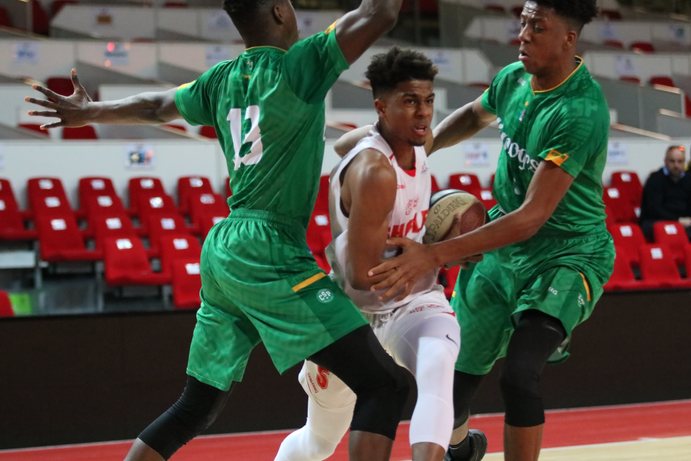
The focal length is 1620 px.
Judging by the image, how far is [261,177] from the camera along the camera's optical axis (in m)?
4.91

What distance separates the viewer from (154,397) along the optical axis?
9805 millimetres

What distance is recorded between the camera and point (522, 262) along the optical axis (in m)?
5.71

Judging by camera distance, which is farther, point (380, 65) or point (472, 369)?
point (472, 369)

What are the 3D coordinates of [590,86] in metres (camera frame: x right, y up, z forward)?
(0.83, 0.49, 5.45)

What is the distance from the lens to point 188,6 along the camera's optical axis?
25156 millimetres

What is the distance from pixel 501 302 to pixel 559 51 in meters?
1.03

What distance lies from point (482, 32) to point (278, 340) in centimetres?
2269

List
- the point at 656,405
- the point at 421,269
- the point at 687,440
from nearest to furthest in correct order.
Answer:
the point at 421,269 → the point at 687,440 → the point at 656,405

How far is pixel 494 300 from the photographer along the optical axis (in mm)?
5918

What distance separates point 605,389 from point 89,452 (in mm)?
3964

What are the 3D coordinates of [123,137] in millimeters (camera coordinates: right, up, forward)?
(-2480, 1035, 18016)

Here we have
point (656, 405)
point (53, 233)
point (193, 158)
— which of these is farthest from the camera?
point (193, 158)

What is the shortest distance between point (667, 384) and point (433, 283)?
263 inches

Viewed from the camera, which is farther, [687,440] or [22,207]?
[22,207]

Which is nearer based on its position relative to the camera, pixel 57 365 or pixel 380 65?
pixel 380 65

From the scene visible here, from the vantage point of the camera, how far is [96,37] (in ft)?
71.6

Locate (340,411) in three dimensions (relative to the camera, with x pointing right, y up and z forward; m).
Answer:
(-0.02, -0.61, 5.47)

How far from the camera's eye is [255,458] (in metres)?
8.85

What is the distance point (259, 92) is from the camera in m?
4.87

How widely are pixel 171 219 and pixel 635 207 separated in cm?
612

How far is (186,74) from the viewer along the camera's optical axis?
21.2 metres

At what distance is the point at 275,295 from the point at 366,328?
296 millimetres
